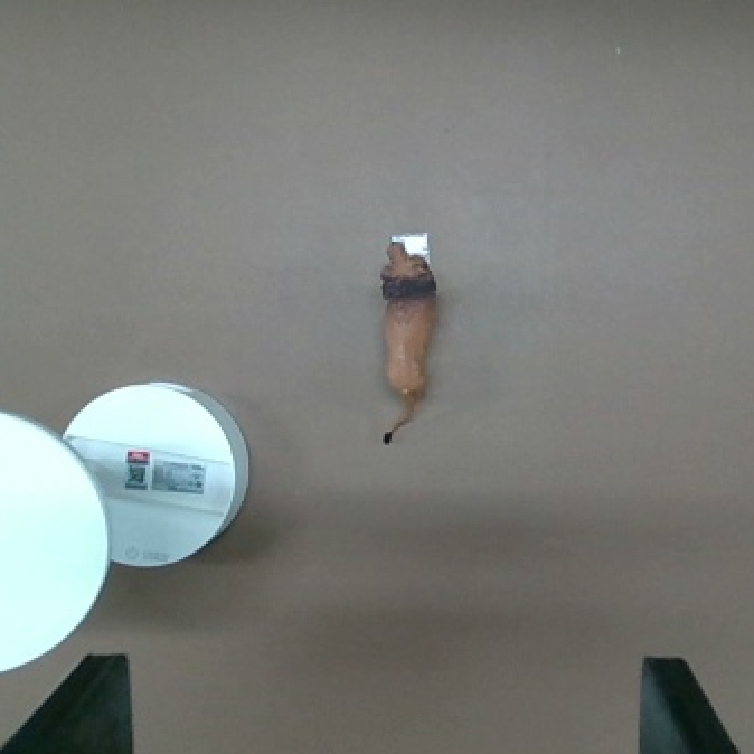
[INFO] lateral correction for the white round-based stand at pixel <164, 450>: 17 centimeters left
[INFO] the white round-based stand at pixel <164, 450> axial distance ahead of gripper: 39 centimeters
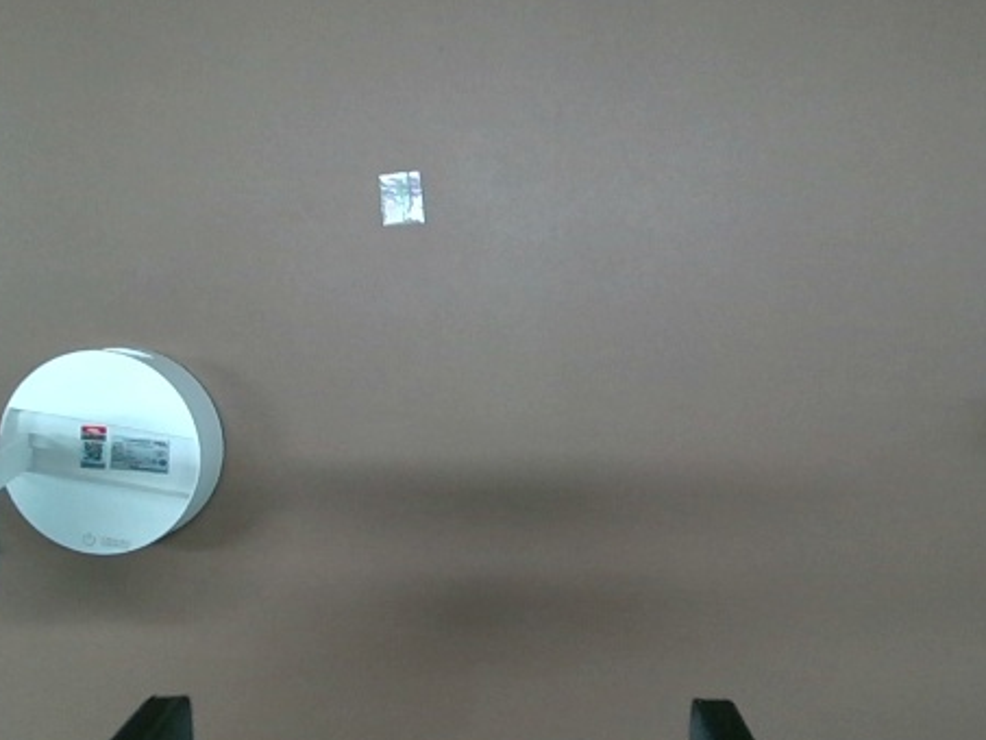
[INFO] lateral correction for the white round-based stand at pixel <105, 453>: 21 centimeters left
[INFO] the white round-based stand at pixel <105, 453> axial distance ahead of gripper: 31 centimeters
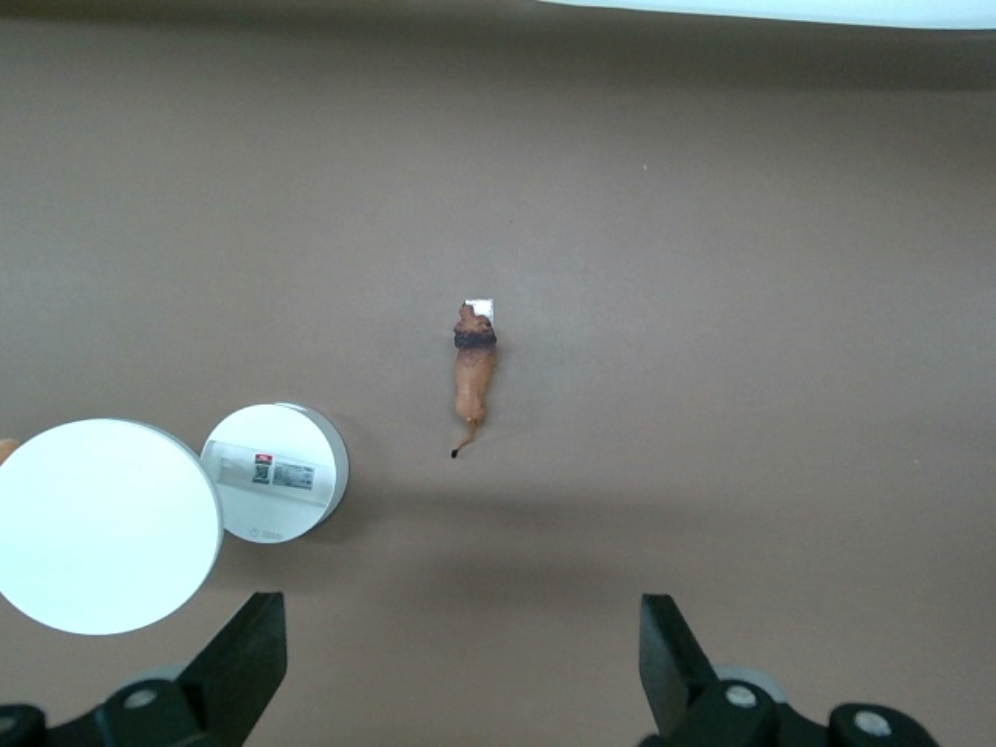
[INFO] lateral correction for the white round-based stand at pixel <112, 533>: 20 centimeters left
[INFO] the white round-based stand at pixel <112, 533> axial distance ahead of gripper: 16 centimeters
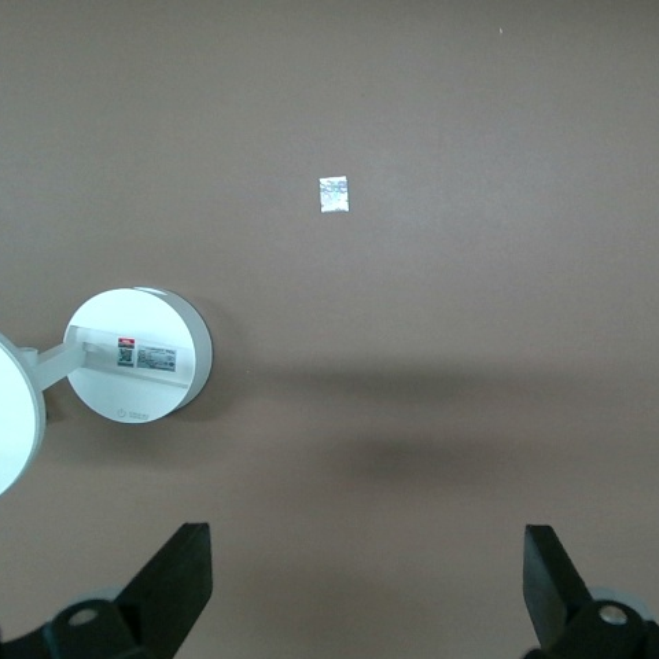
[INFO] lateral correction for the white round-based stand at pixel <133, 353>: 22 centimeters left
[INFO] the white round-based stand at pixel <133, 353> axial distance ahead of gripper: 29 centimeters
